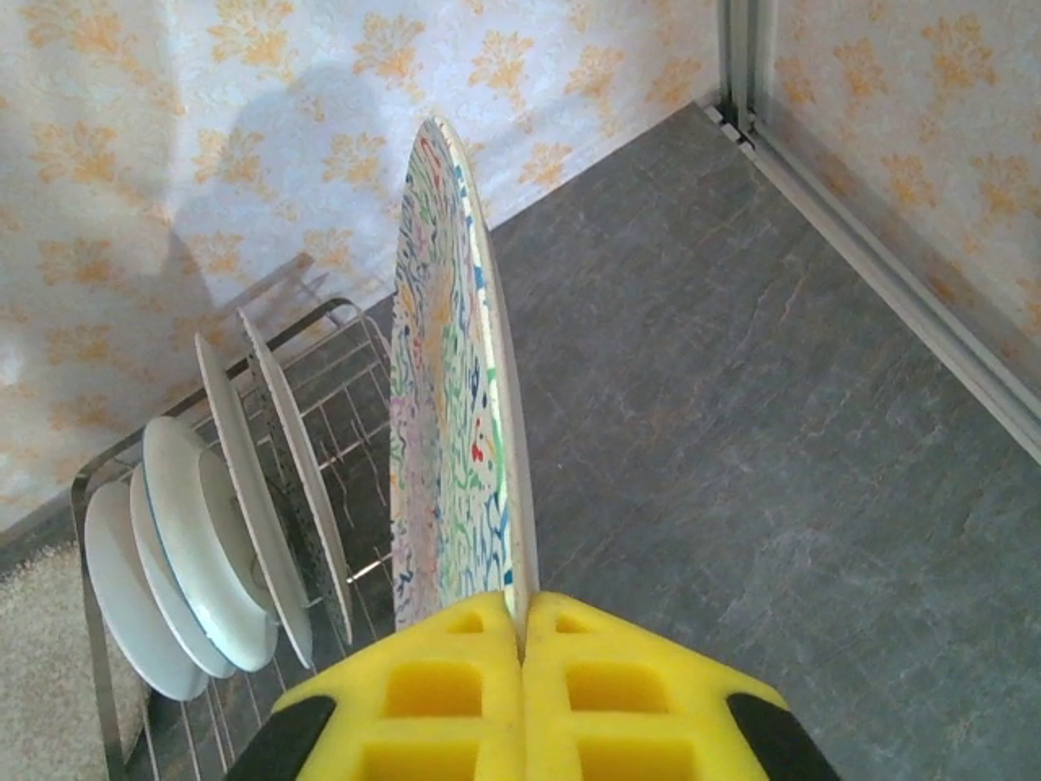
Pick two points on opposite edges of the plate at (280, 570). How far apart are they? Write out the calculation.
Physical span ≈ 22.7 cm
Opposite edges: (199, 335), (311, 665)
Span in the image = √((311 - 199)² + (665 - 335)²) = 348 px
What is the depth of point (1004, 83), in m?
0.372
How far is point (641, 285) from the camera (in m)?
0.576
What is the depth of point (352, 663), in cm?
7.0
